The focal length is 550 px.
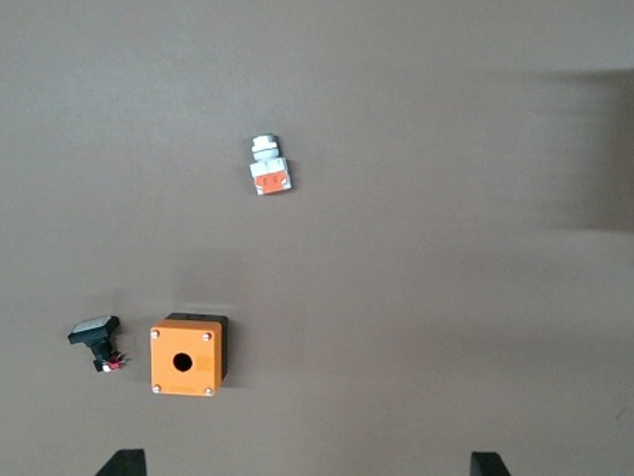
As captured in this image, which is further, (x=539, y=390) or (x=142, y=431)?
(x=142, y=431)

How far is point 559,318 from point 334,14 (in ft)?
1.400

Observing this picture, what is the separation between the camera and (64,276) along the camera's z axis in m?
0.670

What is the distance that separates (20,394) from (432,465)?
52.7cm

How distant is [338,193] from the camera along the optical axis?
0.629m

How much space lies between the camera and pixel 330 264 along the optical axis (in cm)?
64.0

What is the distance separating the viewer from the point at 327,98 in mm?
617

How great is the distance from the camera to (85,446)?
0.698 m

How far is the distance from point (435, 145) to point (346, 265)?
169 mm

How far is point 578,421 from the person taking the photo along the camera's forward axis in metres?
0.641

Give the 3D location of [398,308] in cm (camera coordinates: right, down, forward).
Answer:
(9.6, 8.3, 64.1)

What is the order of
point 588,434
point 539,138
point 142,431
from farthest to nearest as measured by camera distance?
point 142,431, point 588,434, point 539,138

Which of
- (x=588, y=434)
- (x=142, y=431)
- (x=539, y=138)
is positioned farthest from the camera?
(x=142, y=431)

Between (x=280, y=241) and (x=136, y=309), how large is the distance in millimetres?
196

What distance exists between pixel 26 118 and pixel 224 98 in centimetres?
23.0

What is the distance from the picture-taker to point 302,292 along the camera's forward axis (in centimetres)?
64.8

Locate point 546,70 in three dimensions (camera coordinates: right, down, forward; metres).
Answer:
(0.250, -0.181, 0.594)

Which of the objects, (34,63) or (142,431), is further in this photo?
(142,431)

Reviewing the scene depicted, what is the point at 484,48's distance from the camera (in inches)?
23.48

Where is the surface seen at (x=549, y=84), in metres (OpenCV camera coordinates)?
(0.254, -0.167, 0.595)

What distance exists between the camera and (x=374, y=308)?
0.643 meters

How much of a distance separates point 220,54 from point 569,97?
1.265ft

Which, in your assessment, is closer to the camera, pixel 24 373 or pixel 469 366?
pixel 469 366
